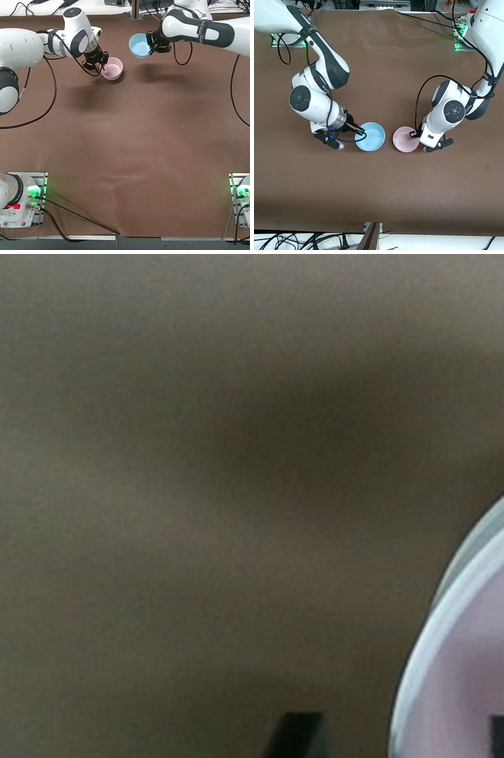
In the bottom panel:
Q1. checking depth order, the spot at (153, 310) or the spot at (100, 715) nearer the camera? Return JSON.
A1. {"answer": "spot at (153, 310)"}

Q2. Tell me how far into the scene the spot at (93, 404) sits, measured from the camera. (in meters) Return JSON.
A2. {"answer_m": 0.193}

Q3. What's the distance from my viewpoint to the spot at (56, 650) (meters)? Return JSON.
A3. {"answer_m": 0.212}

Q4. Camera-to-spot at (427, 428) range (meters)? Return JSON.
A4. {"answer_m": 0.188}

